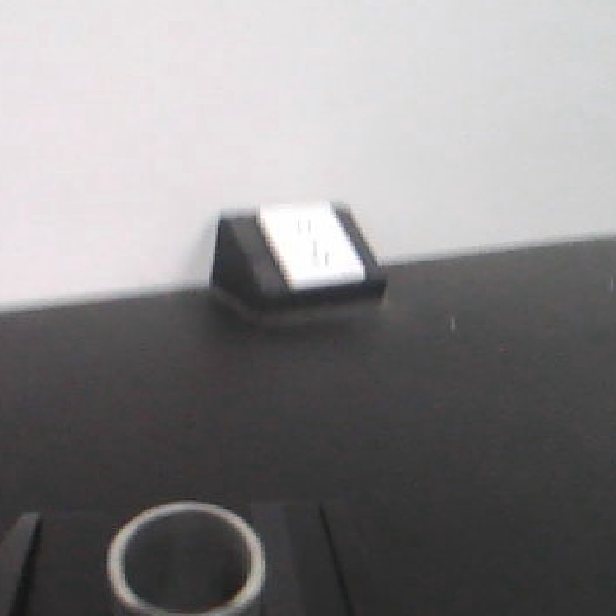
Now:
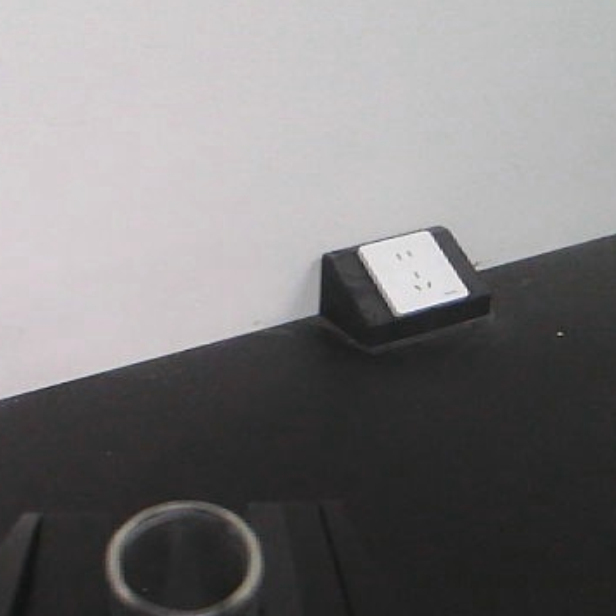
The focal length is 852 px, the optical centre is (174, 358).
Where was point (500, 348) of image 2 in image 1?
[395, 330]
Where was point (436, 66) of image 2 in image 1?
[353, 32]
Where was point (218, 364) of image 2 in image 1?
[98, 317]
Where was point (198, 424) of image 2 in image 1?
[70, 372]
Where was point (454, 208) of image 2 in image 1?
[354, 192]
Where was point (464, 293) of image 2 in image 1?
[361, 276]
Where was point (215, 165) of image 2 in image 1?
[115, 93]
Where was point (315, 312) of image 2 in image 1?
[206, 280]
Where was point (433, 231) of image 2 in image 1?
[335, 207]
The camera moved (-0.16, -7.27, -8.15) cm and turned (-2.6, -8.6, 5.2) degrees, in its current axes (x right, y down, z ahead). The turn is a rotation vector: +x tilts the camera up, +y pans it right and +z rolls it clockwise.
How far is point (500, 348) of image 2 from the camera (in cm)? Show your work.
In image 1: (395, 330)
Lens distortion: small
Corrected for the turn = (395, 330) rotated by (2.6, 8.6, -5.2) degrees = (533, 262)
Shift in y = 262 − 348 = -86 px
Pixels from centre = 262 − 358 = -96 px
Depth = (focal length × move down − pixels from centre × move ahead) / shift = (852 × (-7.27) − (-96) × (-8.15)) / (-86) = (-6194.04 − 782.4) / (-86) = -6976.44 / (-86) = 81.1 cm
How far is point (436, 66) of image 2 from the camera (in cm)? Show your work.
In image 1: (353, 32)
Lens distortion: small
Corrected for the turn = (353, 32) rotated by (2.6, 8.6, -5.2) degrees = (462, -50)
Shift in y = -50 − 66 = -116 px
Pixels from centre = -50 − 358 = -408 px
Depth = (focal length × move down − pixels from centre × move ahead) / shift = (852 × (-7.27) − (-408) × (-8.15)) / (-116) = (-6194.04 − 3325.2) / (-116) = -9519.24 / (-116) = 82.1 cm
